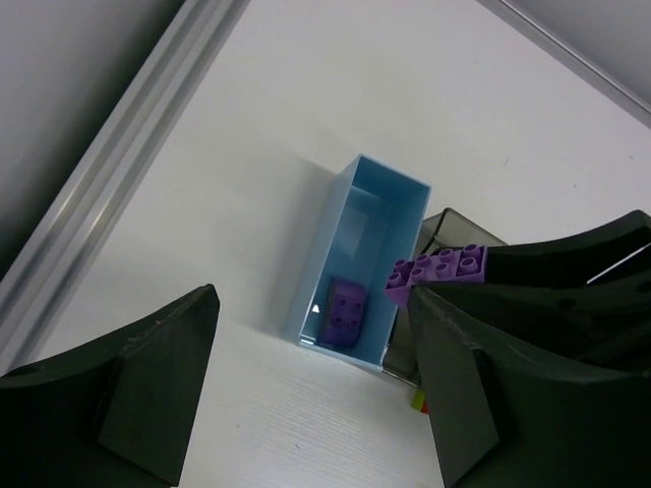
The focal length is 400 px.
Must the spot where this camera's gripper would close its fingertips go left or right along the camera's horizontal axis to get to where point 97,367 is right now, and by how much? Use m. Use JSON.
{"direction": "left", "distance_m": 0.038}

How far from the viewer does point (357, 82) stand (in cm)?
42.8

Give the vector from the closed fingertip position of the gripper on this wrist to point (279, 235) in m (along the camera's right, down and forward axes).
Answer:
(-0.041, -0.027, 0.232)

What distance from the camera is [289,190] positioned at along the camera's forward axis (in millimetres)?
390

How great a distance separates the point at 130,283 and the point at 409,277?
0.766 ft

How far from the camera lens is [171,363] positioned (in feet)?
0.353

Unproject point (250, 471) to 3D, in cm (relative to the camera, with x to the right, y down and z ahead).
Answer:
(-6.9, 20.0, 34.8)

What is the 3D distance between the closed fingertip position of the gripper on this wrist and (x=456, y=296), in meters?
0.113

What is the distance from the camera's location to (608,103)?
0.545m

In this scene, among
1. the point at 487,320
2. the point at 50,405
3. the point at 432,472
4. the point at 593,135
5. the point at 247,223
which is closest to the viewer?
the point at 50,405

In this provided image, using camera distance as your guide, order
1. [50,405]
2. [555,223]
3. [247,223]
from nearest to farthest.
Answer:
[50,405] < [247,223] < [555,223]

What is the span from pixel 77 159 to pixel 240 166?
16.2cm

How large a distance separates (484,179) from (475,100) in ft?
0.321

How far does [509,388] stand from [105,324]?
1.121 feet

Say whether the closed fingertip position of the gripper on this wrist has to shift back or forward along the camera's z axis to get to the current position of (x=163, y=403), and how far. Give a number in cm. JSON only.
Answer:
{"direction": "back", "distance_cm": 4.7}

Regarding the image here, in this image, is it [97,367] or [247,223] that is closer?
[97,367]

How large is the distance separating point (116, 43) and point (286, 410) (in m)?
0.392

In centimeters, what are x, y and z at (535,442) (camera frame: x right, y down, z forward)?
(3.2, 3.0, 6.0)

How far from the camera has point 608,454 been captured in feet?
0.158

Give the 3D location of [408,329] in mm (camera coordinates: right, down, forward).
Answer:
(81, 87, 407)

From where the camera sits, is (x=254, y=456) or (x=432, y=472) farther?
(x=432, y=472)

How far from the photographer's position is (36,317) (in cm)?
32.3

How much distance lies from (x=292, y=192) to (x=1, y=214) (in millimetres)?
258

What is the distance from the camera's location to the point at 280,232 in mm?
382

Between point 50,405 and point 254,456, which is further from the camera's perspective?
point 254,456

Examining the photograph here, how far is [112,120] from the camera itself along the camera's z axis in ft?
1.193

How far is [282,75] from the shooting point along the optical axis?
40.3 centimetres
